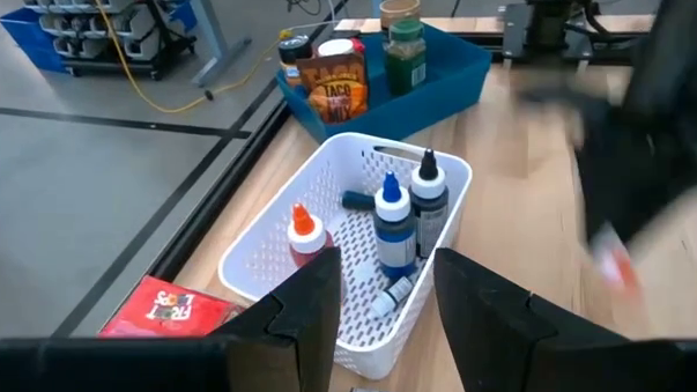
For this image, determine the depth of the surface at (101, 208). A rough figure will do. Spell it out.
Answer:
One hundred eighty-four centimetres
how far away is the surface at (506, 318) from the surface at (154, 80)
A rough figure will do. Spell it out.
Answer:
Three hundred twenty centimetres
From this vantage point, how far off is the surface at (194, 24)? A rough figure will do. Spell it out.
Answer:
Three hundred twenty centimetres
